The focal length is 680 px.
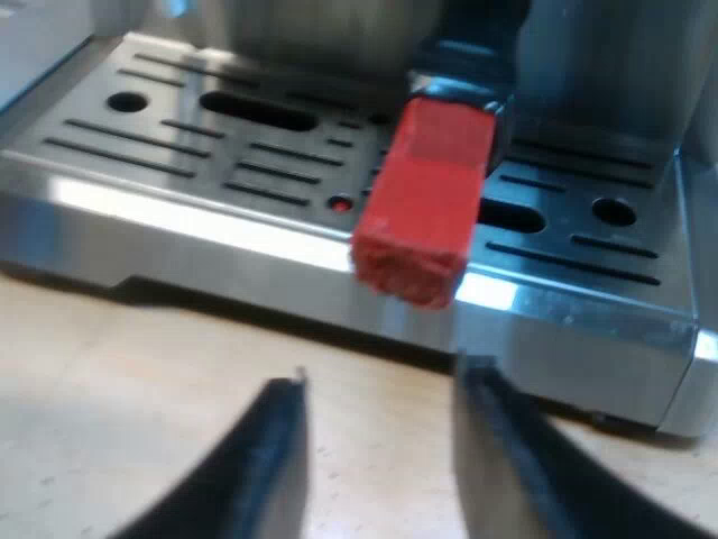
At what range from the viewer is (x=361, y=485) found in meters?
0.260

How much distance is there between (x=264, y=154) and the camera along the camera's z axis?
0.306 m

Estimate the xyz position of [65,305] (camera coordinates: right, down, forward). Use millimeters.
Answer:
(-135, 11, 308)

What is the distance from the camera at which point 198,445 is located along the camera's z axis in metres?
0.265

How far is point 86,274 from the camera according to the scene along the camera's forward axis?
0.295 m

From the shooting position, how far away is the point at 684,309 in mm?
256

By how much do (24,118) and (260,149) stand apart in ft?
0.347

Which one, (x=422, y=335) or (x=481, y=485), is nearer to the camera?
(x=481, y=485)

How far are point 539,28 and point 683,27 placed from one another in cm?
6.1

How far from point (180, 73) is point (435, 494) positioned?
0.773ft

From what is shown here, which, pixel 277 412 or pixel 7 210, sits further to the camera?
pixel 7 210

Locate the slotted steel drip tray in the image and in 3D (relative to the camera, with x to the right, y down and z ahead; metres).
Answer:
(224, 146), at (-0.064, -0.060, 0.306)

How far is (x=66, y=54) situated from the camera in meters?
0.352

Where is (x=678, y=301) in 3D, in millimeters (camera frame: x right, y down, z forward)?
(116, 7, 259)

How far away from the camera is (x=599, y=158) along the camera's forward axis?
32.4 cm

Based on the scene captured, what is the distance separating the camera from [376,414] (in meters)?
0.284

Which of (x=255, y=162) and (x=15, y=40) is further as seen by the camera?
(x=15, y=40)
